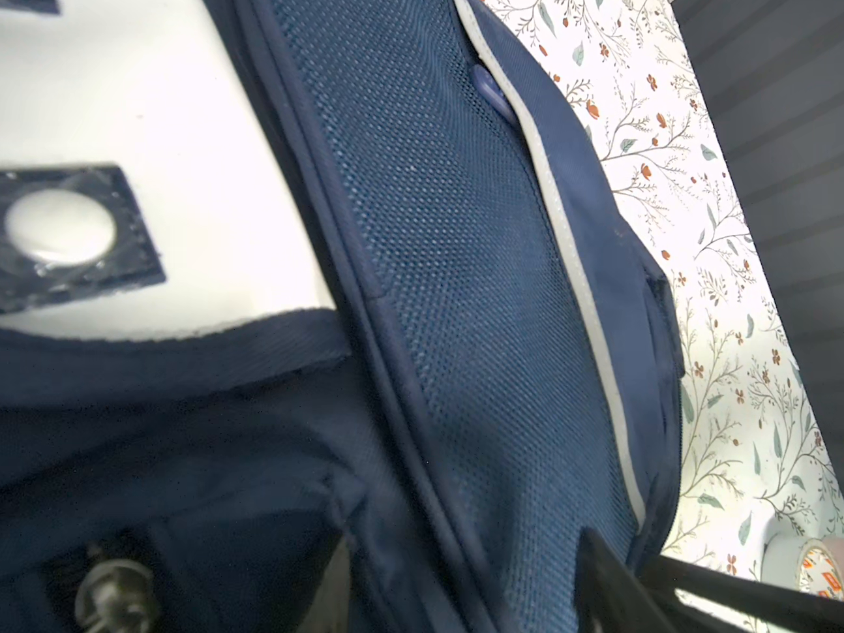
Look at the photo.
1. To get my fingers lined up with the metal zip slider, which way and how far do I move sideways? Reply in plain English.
The sideways correction needed to align the end effector with the metal zip slider is 2.1 inches left.
